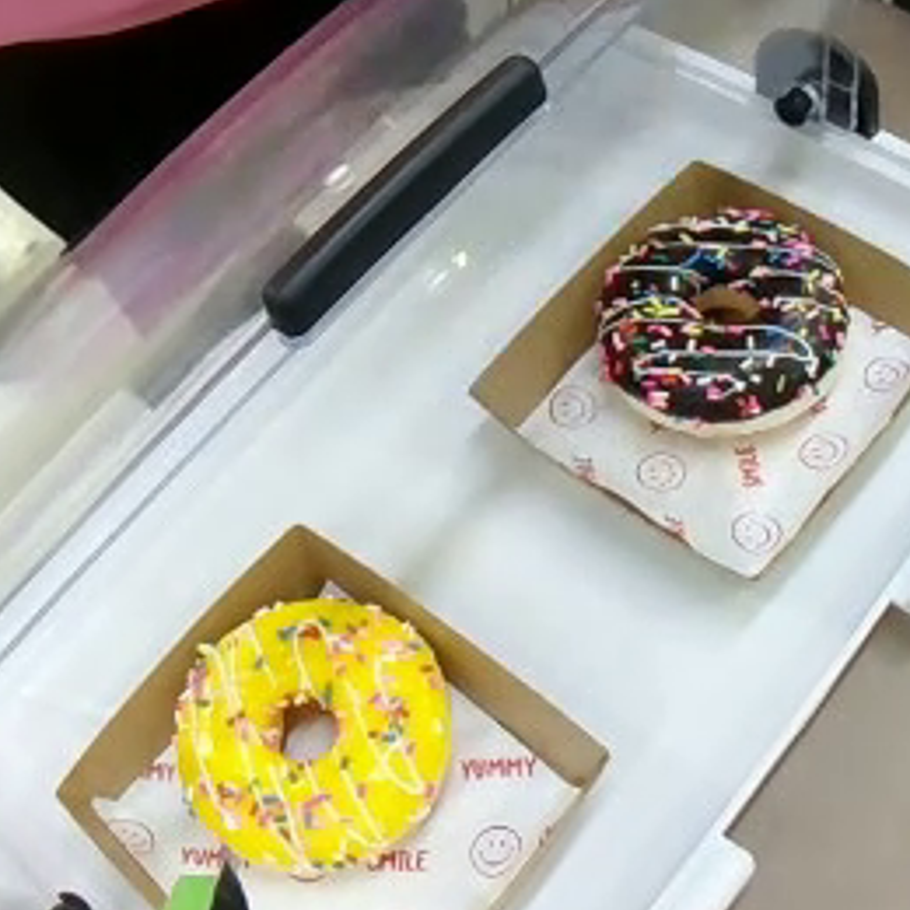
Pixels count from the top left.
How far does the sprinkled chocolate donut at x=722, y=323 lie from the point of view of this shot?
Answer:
Approximately 0.453 metres.
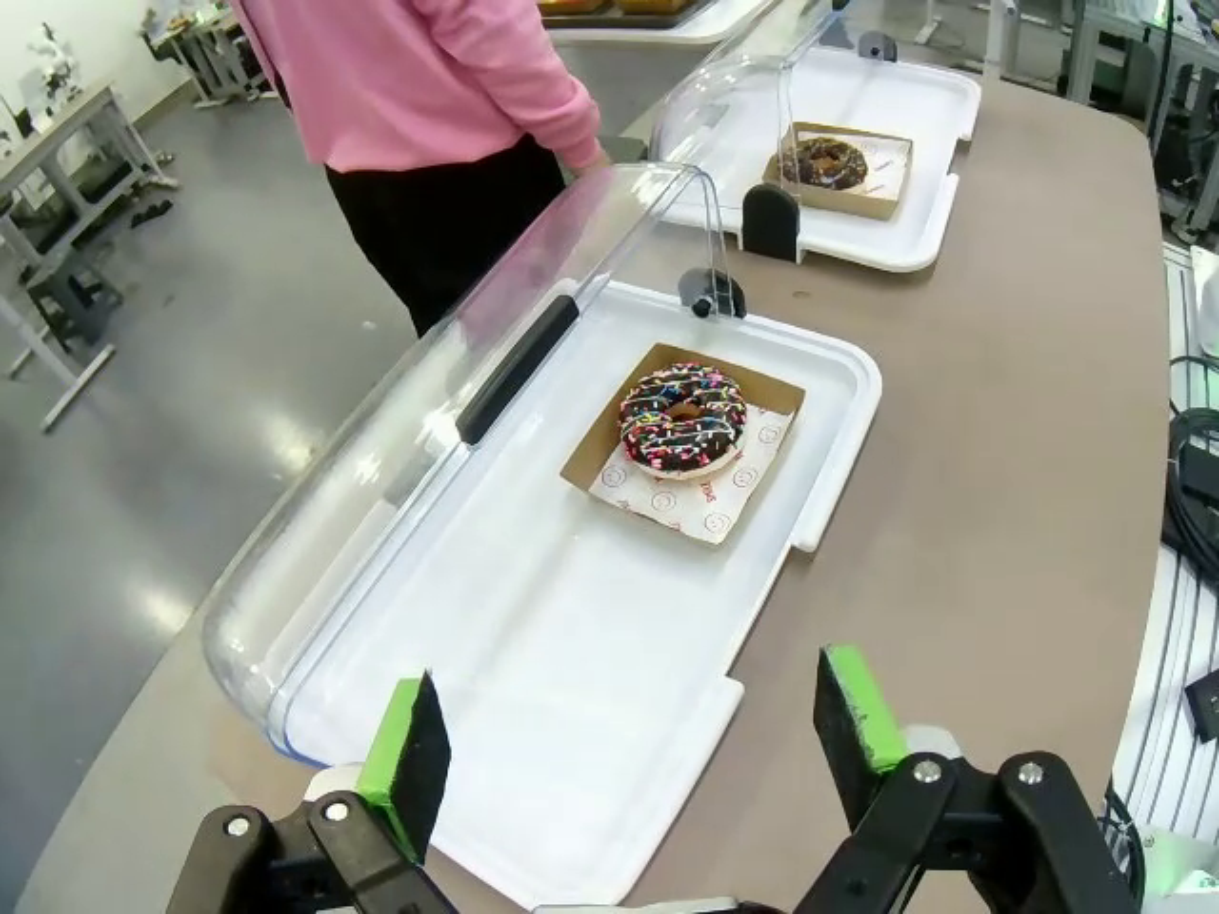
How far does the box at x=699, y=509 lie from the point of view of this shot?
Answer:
Approximately 0.470 metres.
